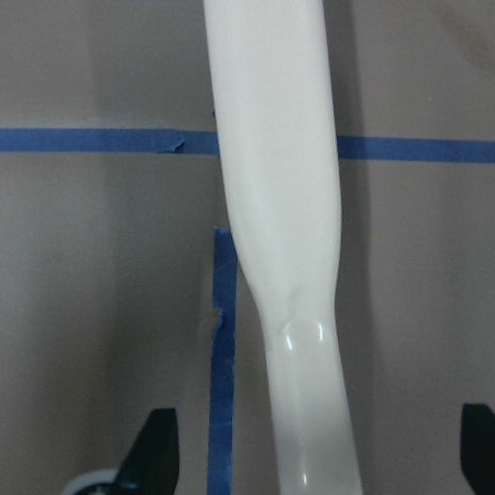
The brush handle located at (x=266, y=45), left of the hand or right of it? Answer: Easy: left.
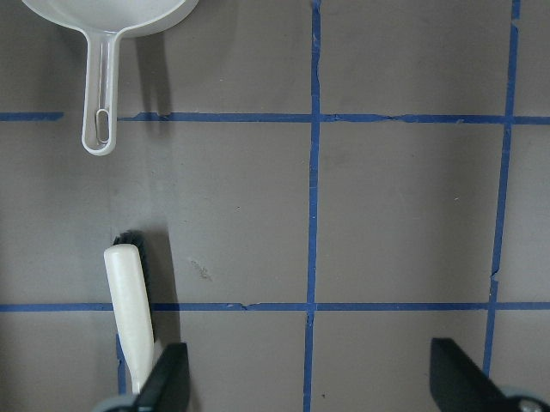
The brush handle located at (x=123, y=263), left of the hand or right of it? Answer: Easy: left.
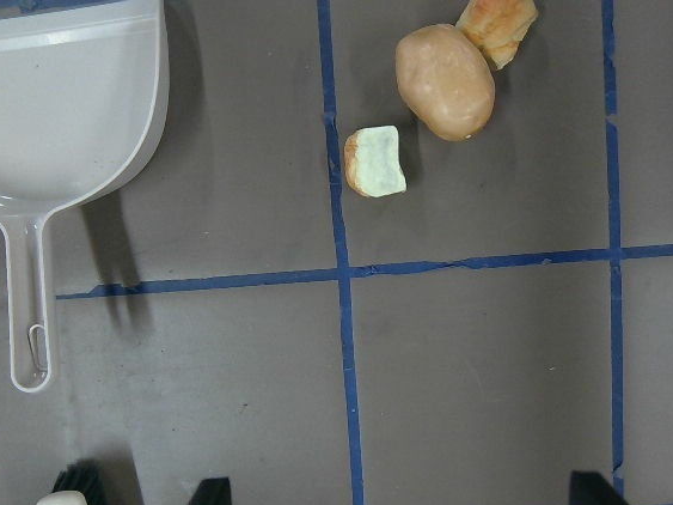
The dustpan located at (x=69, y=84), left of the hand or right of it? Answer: Easy: left.
